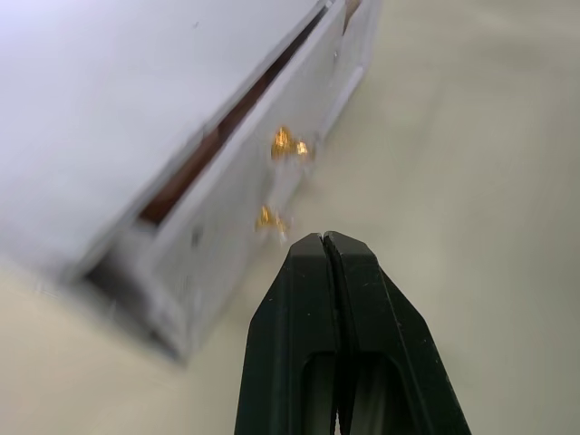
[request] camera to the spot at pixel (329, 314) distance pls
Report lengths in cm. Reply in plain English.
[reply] The spot at pixel (329, 314) is at a depth of 6.2 centimeters.
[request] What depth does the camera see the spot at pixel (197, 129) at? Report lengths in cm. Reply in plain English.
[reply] From the lens, the spot at pixel (197, 129) is about 11.3 centimeters away.
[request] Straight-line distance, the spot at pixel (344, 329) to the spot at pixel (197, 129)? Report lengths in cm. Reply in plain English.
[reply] The actual distance between the spot at pixel (344, 329) and the spot at pixel (197, 129) is close to 8.0 centimeters.
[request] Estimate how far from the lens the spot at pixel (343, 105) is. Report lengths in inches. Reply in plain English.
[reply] Along the camera's viewing axis, the spot at pixel (343, 105) is 10.4 inches out.
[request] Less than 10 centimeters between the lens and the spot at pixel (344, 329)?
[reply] Yep.
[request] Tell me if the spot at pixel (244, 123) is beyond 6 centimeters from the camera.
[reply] Yep.
